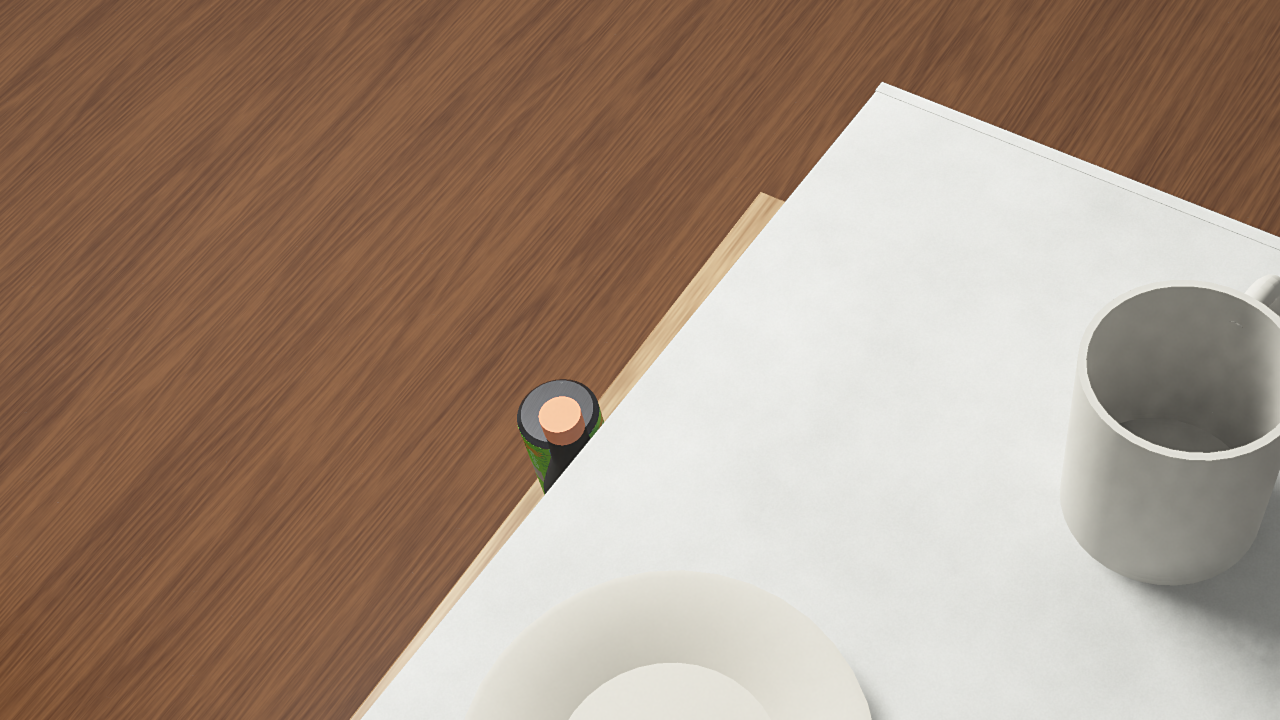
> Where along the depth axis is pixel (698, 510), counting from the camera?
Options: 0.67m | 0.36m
0.67m
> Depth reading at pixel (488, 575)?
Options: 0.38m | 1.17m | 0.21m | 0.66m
0.66m
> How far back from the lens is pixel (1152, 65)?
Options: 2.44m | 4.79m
2.44m
